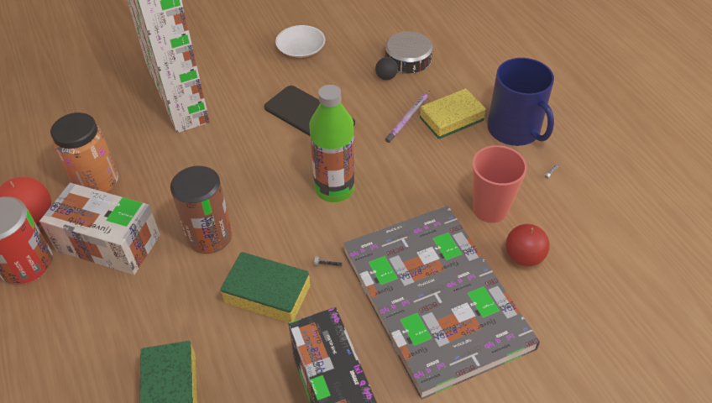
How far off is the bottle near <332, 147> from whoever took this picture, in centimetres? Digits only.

99.0

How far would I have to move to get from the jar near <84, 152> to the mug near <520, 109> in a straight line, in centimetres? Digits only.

64.9

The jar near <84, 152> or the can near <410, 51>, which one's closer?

jar

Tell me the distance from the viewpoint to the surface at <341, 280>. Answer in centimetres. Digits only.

99.2

